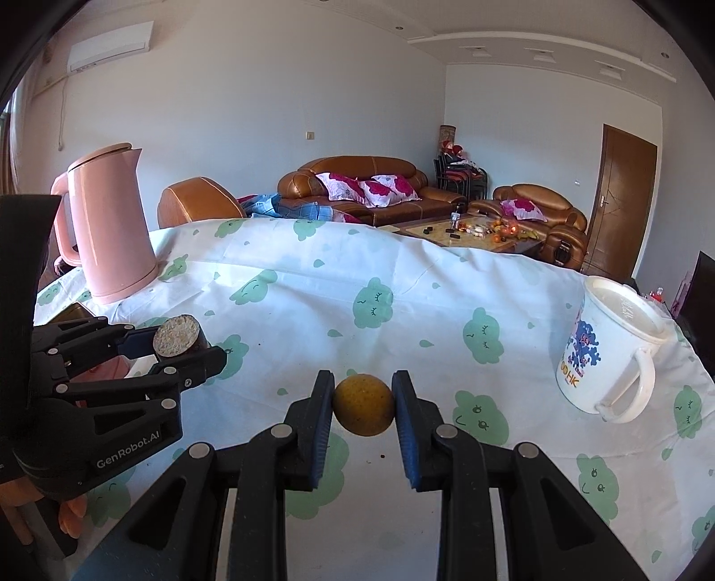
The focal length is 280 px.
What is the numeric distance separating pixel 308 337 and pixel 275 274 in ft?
0.383

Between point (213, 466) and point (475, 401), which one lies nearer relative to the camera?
point (213, 466)

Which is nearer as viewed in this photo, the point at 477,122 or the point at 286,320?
the point at 286,320

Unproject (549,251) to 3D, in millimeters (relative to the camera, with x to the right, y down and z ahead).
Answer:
(1968, -585, 2333)

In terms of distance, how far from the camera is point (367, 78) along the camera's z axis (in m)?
2.472

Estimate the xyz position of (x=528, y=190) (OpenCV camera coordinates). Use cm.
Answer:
(218.1, -152.7, 285.3)

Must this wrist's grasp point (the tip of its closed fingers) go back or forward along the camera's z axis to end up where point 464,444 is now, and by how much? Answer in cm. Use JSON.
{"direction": "back", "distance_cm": 6.0}

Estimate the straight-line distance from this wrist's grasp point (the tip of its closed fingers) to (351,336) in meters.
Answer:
0.123

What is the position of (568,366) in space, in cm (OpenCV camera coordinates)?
(18.3, 5.2, 18.7)

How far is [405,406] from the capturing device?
92mm

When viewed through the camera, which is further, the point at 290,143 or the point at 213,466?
the point at 290,143

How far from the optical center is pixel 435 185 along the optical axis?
3.728 metres

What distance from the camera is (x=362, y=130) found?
2.812 meters

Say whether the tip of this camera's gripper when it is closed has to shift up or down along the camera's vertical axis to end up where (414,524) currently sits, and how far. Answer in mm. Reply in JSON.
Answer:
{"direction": "down", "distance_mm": 82}

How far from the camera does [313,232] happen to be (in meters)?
0.342

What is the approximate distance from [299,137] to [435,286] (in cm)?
280.0

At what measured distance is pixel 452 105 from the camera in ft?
11.144

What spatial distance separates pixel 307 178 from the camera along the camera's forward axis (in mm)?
2309

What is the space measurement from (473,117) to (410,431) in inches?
184.94

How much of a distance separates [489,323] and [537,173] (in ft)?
13.256

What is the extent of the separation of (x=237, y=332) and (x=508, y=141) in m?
4.361

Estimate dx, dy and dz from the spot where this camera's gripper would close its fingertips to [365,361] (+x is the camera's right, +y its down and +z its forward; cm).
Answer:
(0.3, 0.8, 9.5)

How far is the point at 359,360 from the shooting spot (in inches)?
8.87

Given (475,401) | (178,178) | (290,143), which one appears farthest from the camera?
(290,143)

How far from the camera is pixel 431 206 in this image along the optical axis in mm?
2758

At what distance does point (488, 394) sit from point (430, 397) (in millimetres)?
50

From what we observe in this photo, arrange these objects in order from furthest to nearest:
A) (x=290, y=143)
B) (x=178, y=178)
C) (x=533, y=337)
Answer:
(x=290, y=143) > (x=178, y=178) > (x=533, y=337)
